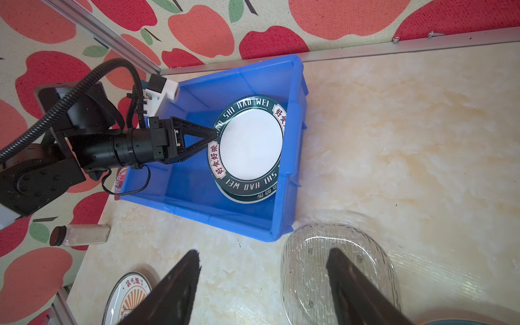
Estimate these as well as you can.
The horizontal offset in the image from the tool tip to the plate seen at x=244, y=151 is 32 mm left.
The range from the camera to the plate seen at x=244, y=151 is 354 mm.
From the hand's current position, the blue plastic bin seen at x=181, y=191 is to the left.
In the pointing direction, the distance still to close between the jaws and the blue plastic bin is 289 mm.
